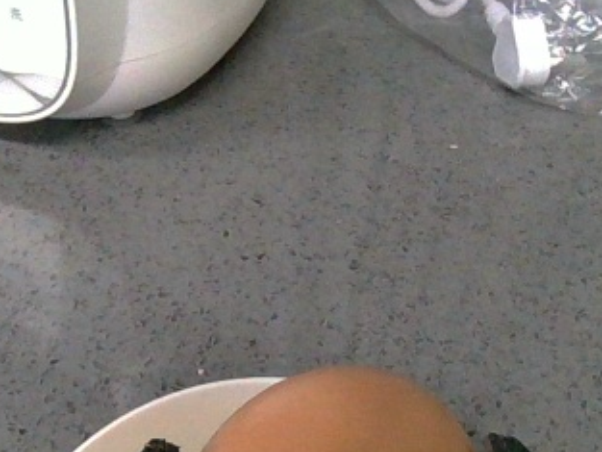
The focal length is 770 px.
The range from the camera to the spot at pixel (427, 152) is 34.6 centimetres.
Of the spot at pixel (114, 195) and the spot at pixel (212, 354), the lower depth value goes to the spot at pixel (212, 354).
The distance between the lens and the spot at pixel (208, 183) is 32.2 centimetres.
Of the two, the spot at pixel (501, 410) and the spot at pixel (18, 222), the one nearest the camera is the spot at pixel (501, 410).
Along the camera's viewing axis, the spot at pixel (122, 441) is 17.8 centimetres out.
